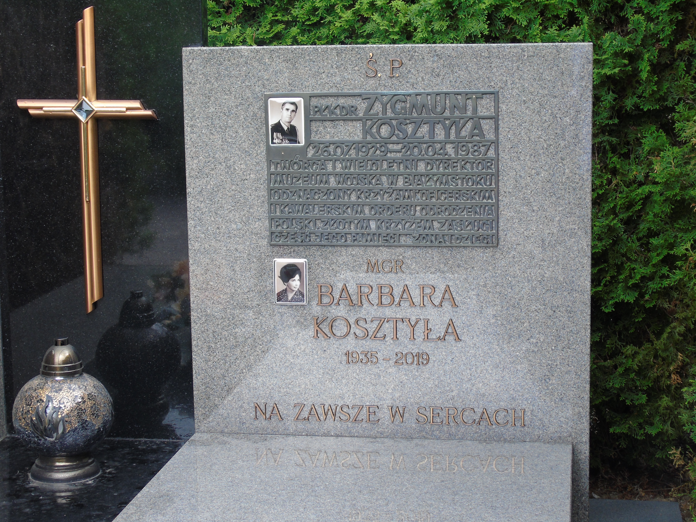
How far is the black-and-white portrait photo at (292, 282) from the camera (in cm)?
333.9
